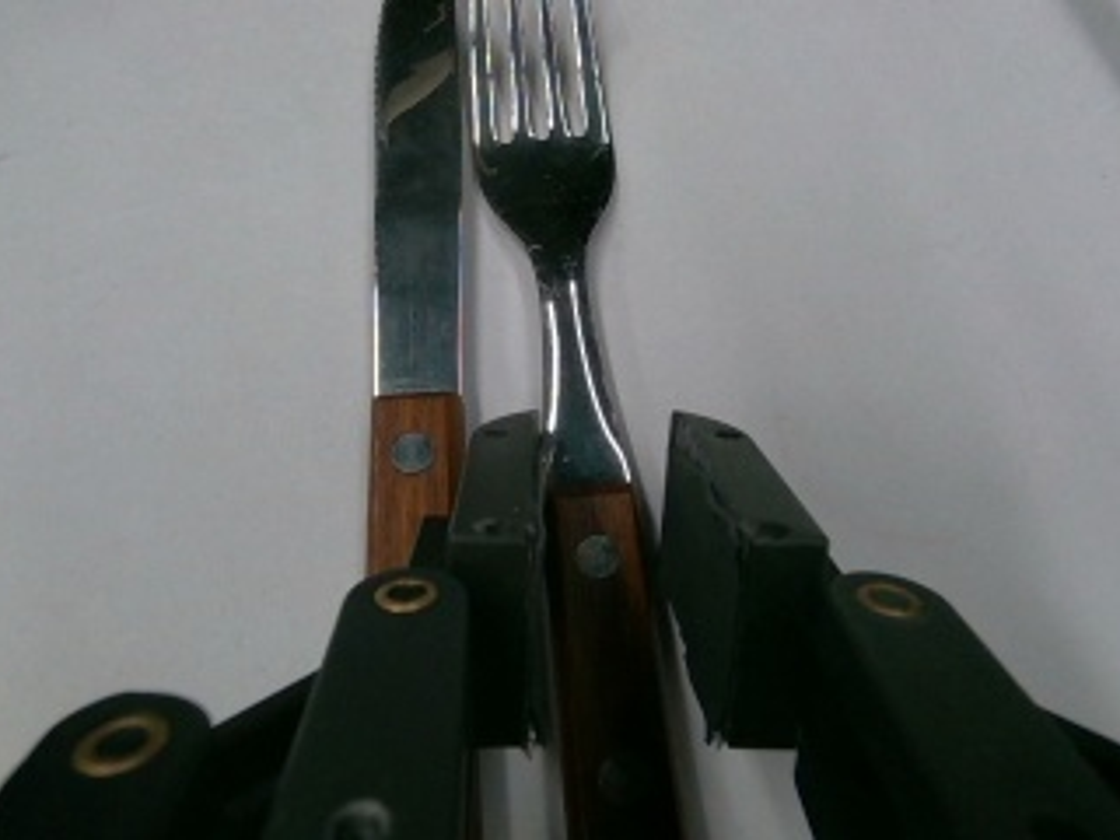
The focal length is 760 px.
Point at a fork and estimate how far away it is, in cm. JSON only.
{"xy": [540, 124], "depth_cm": 12.6}
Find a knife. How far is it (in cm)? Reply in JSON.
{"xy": [418, 418], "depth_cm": 9.4}
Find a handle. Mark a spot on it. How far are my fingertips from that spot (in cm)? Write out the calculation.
Where the fingertips would meet: at (587, 464), depth ≈ 11.2 cm
Handle: at (617, 785), depth ≈ 7.5 cm
Forward = object depth - fingertip depth = 7.5 - 11.2 = -3.7 cm
Right of the fingertips ≈ 0.0 cm
Down from the fingertips ≈ 2.9 cm
Distance = sqrt(forward^2 + right^2 + down^2) = sqrt((-3.7)^2 + 0.0^2 + 2.9^2) = 4.7 cm
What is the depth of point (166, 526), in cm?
11.0
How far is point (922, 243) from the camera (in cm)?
12.4
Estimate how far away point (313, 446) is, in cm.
11.4
